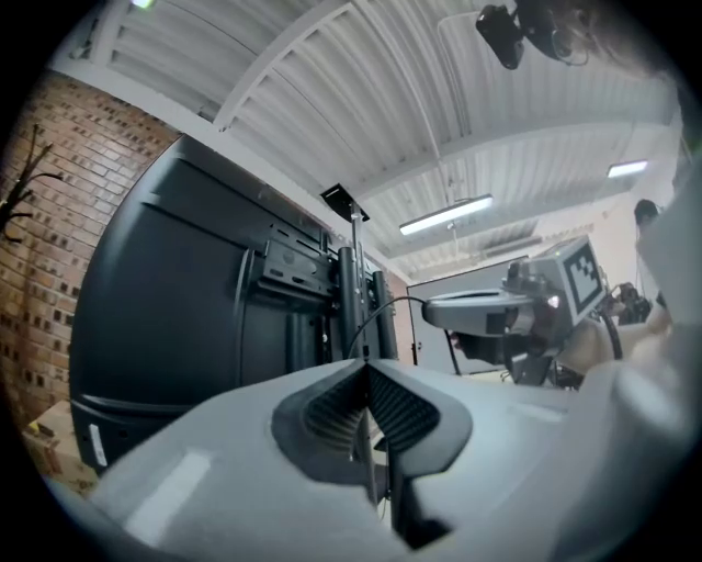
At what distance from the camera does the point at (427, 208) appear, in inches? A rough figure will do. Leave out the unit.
88
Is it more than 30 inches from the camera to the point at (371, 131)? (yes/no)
Yes
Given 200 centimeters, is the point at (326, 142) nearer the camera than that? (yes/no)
Yes
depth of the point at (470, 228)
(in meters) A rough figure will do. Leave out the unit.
2.61
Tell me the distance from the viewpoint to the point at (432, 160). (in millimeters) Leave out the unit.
1324
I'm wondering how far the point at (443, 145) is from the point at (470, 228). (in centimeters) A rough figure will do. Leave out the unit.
182
